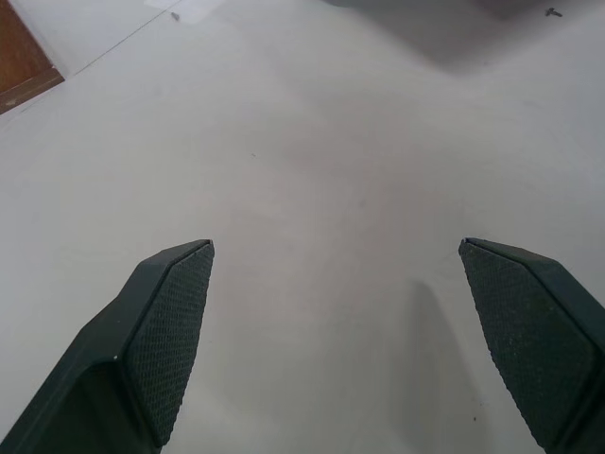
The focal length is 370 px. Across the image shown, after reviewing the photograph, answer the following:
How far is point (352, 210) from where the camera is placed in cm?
12.5

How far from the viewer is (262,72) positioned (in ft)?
0.546

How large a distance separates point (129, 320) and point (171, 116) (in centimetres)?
12.0

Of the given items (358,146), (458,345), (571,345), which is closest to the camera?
(571,345)

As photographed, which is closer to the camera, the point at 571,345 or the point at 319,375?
the point at 571,345

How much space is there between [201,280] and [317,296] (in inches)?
1.40

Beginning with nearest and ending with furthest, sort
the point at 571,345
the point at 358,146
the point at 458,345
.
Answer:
the point at 571,345 < the point at 458,345 < the point at 358,146

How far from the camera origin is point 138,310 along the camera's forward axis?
0.063 m

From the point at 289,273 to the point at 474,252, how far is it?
53mm

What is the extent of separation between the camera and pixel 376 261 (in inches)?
4.51

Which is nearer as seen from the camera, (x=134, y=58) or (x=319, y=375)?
(x=319, y=375)

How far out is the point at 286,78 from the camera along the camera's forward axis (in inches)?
6.39

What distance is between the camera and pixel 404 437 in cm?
9.0

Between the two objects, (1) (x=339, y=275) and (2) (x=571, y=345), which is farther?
(1) (x=339, y=275)

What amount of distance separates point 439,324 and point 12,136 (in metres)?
0.196

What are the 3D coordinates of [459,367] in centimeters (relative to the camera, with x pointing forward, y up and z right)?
(9.6, -3.6, 4.1)

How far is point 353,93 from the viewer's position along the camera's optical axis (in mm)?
152

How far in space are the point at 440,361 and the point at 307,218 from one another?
0.193 feet

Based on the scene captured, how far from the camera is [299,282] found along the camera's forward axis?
0.113 metres

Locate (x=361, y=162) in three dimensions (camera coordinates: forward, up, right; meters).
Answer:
(0.134, 0.024, 0.021)

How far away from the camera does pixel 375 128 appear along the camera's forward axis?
0.141 m

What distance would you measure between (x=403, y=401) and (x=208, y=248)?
6.4 cm

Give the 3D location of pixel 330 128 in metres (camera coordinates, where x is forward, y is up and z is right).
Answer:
(0.144, 0.039, 0.011)
